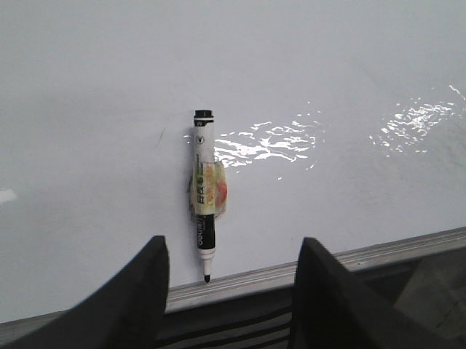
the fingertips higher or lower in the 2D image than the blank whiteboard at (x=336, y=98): lower
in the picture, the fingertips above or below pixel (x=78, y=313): above
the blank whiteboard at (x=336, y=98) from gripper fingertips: 22.5 centimetres
